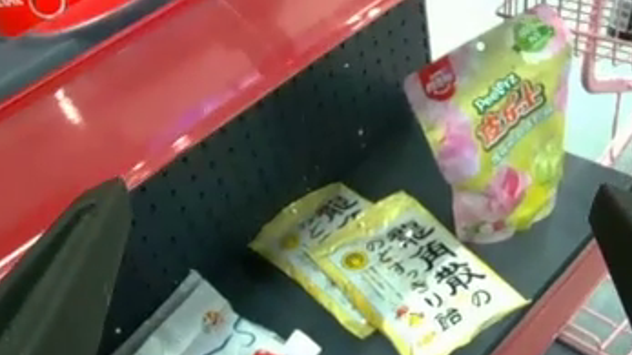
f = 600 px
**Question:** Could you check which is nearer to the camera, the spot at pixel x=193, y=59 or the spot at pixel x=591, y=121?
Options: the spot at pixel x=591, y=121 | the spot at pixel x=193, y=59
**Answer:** the spot at pixel x=193, y=59

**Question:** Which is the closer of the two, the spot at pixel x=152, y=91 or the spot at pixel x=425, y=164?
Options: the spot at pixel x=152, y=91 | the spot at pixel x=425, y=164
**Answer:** the spot at pixel x=152, y=91

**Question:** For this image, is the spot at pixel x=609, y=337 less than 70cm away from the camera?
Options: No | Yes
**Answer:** No

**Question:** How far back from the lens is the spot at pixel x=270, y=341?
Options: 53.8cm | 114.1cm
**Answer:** 53.8cm

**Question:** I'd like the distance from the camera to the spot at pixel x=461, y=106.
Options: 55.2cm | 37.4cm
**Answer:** 55.2cm

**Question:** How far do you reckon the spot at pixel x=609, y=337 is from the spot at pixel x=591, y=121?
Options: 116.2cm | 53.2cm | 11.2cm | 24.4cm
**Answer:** 53.2cm

